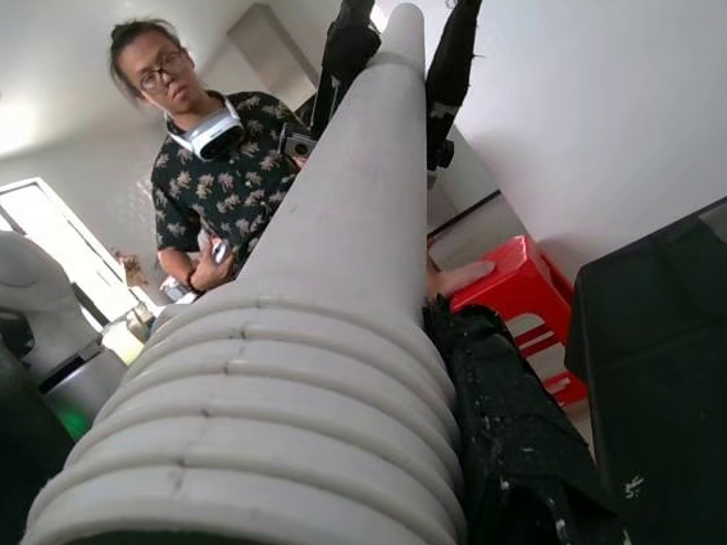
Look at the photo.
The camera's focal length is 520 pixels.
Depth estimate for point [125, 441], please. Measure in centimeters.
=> It's about 6.7 centimeters away.
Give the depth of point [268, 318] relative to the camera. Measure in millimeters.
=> 72 millimeters from the camera.
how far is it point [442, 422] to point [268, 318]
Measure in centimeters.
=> About 2.8 centimeters apart.
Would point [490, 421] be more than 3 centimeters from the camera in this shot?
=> yes
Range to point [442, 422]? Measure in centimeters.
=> I'd estimate 6.9 centimeters.
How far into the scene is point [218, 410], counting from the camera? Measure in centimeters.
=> Somewhere near 7.0 centimeters.
